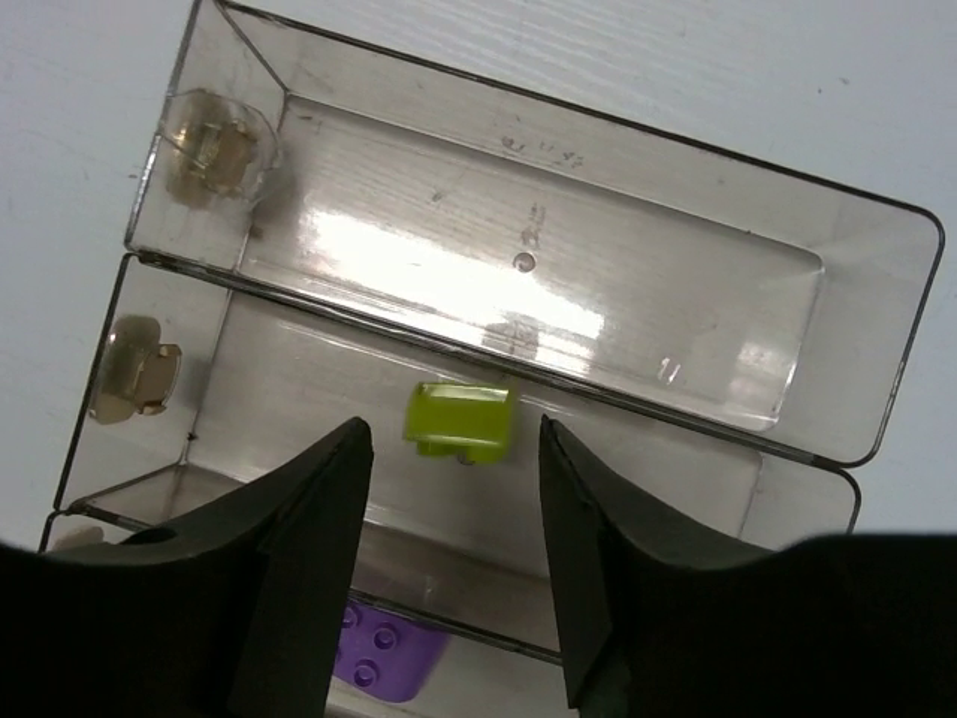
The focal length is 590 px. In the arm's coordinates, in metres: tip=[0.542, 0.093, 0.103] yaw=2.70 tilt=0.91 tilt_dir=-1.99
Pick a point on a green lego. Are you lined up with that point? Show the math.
Green lego: at (464, 419)
Going straight down, the gripper lands at: (465, 418)
Error right in the image ≈ -0.001 m
Error up in the image ≈ 0.000 m
Image right, in the arm's axes = (cos(yaw), sin(yaw)) = (cos(2.70), sin(2.70)) = (-0.904, 0.427)
Image up, in the arm's axes = (-sin(yaw), cos(yaw)) = (-0.427, -0.904)
Move = error right × image right + error up × image up = -0.001 × (-0.904, 0.427) + 0.000 × (-0.427, -0.904) = (0.001, 0.000) m
Goal = tip + move = (0.542, 0.093) + (0.001, 0.000) = (0.543, 0.093) m
Length of the move = √(0.001² + 0.000²) = 0.001 m
Lined up (within 0.02 m)? 0.001 < 0.02, so yes
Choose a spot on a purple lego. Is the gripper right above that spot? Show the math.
Purple lego: at (386, 654)
Going straight down, the gripper lands at: (465, 418)
Error right in the image ≈ -0.028 m
Error up in the image ≈ -0.087 m
Image right, in the arm's axes = (cos(yaw), sin(yaw)) = (cos(2.70), sin(2.70)) = (-0.904, 0.427)
Image up, in the arm's axes = (-sin(yaw), cos(yaw)) = (-0.427, -0.904)
Move = error right × image right + error up × image up = -0.028 × (-0.904, 0.427) + (-0.087) × (-0.427, -0.904) = (0.062, 0.067) m
Goal = tip + move = (0.542, 0.093) + (0.062, 0.067) = (0.604, 0.160) m
Length of the move = √(0.062² + 0.067²) = 0.091 m
Lined up (within 0.02 m)? 0.091 ≥ 0.02, so no
